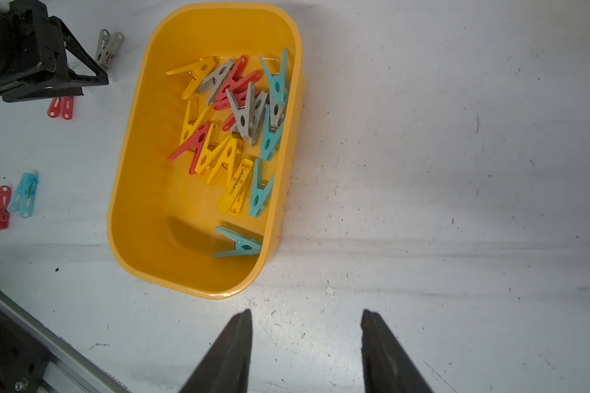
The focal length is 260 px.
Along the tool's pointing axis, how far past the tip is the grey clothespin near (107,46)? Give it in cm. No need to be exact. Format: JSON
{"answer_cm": 34}
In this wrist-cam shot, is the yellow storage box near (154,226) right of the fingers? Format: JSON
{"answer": false}
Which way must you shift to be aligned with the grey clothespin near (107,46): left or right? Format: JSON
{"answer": "left"}
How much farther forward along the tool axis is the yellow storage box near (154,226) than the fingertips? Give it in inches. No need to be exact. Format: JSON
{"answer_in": 7}
